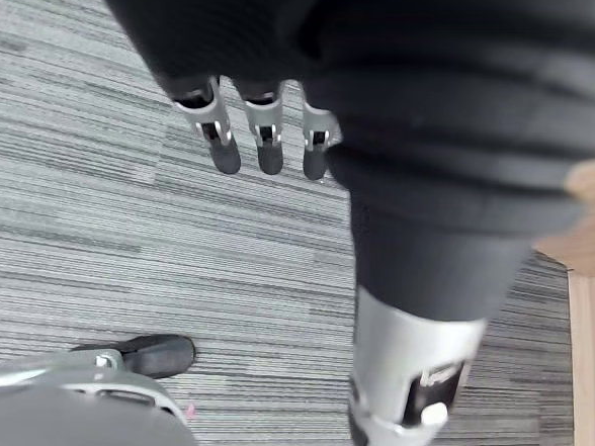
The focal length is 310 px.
### How far is the spot at pixel (x=323, y=279) from where the picture was taken? (in centimetres)
Approx. 64.8 cm.

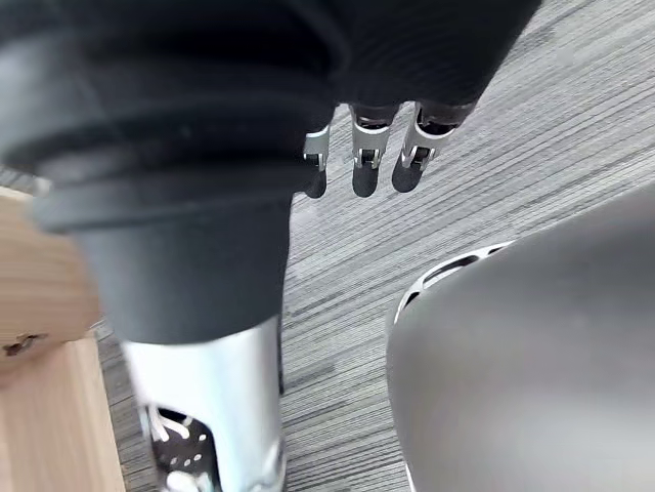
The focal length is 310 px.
### How far is the spot at pixel (x=628, y=452) from where the picture was taken? (in centimetres)
Approx. 8.4 cm.

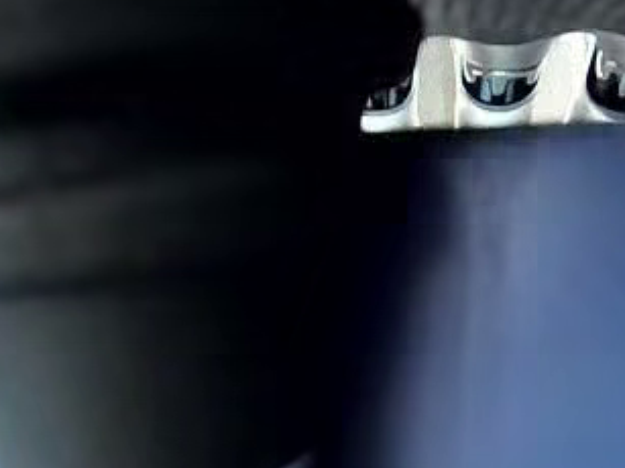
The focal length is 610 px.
### How far is the spot at pixel (x=29, y=214) from where the picture was taken? (in centimetres)
Approx. 6.9 cm.

